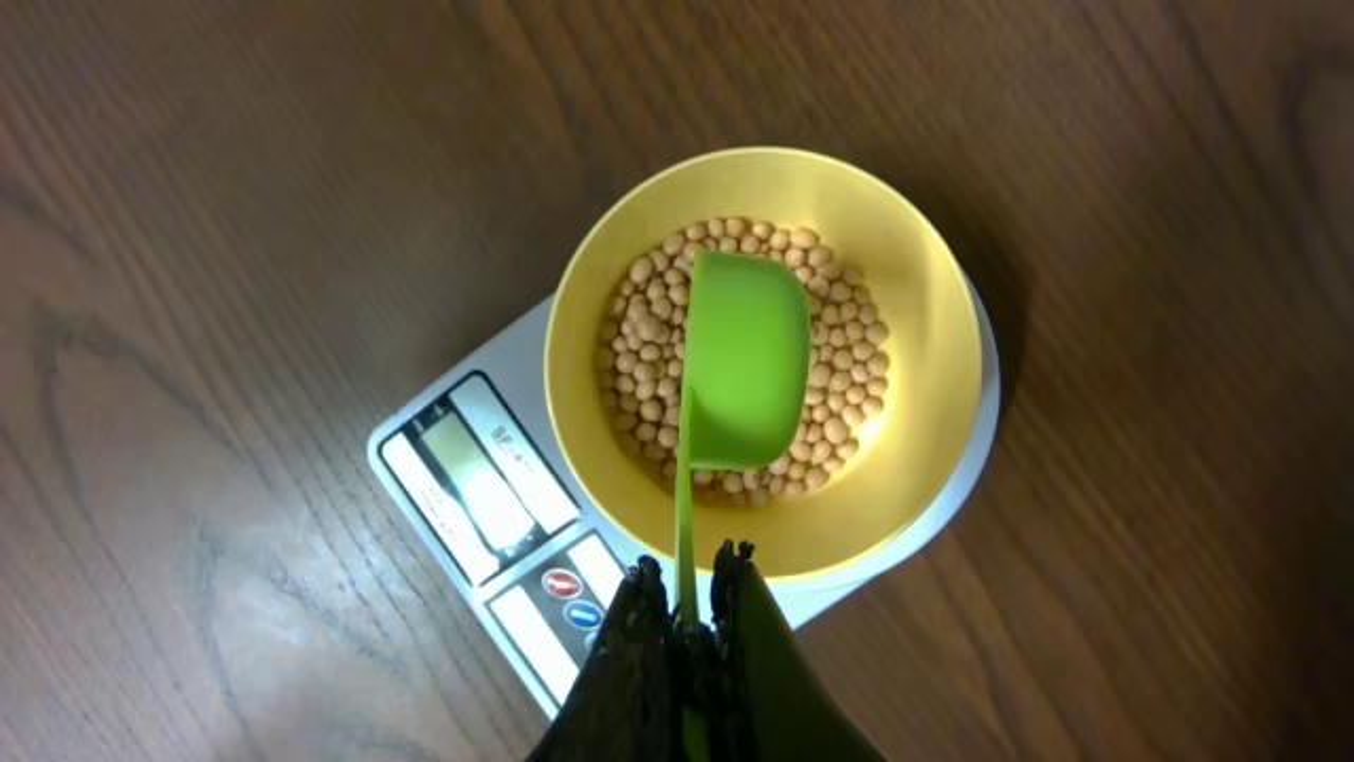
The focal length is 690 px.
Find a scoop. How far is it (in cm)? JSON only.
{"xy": [745, 371], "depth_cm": 12.3}
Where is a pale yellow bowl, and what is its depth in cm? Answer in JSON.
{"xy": [788, 187], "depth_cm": 20.2}
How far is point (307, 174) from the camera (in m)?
0.273
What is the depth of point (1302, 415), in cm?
26.1
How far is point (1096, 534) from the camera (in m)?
0.267
